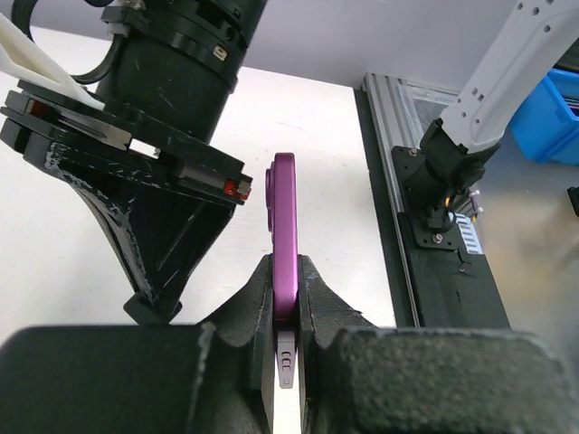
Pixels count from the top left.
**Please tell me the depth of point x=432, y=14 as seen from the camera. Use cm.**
63.2 cm.

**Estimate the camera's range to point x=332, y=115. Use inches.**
24.9 in.

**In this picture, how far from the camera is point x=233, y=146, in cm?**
53.5 cm.

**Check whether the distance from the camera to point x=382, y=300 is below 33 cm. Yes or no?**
No.

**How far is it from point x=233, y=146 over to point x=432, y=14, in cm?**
43.9 cm.

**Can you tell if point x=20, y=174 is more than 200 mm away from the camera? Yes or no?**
Yes.

